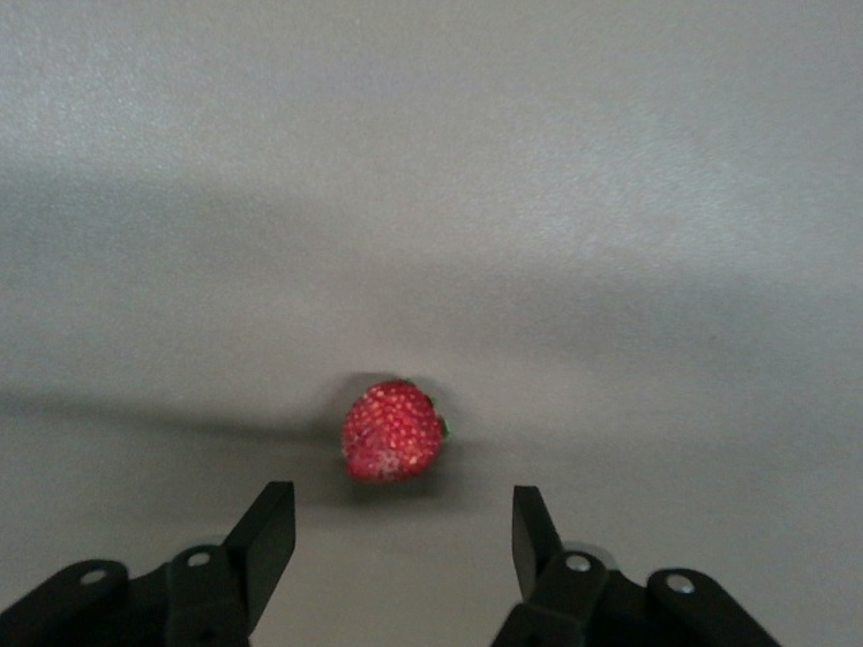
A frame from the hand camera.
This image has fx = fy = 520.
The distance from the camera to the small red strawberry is 159 millimetres.
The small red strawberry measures 32 millimetres across.
